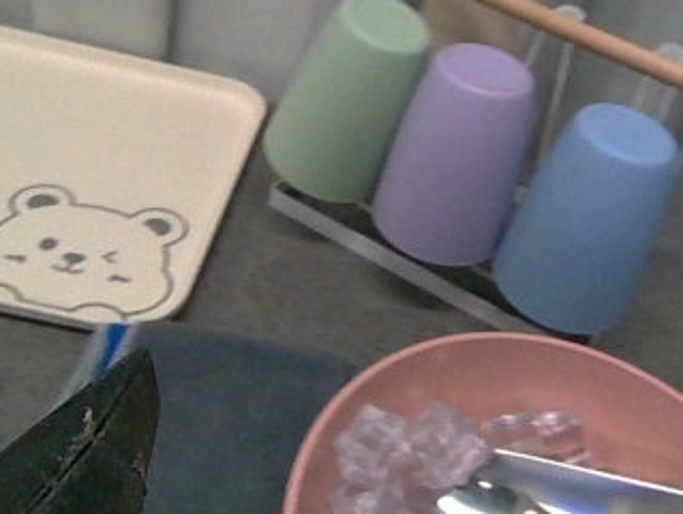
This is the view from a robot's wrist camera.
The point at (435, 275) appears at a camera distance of 52.9cm.
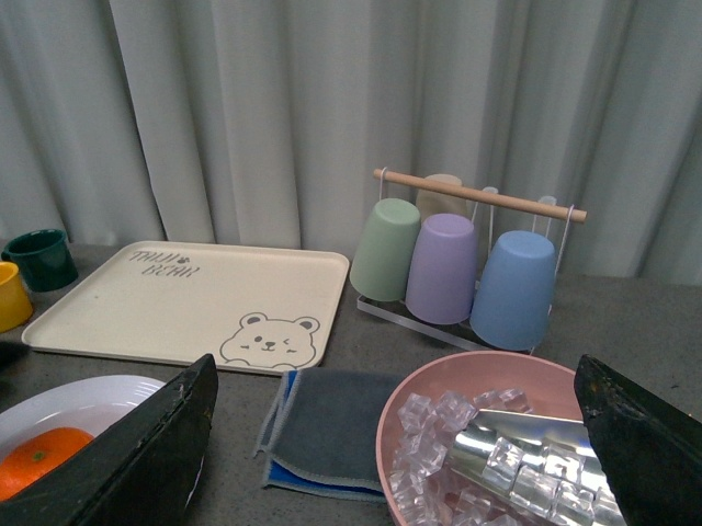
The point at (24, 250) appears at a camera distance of 65.9cm.
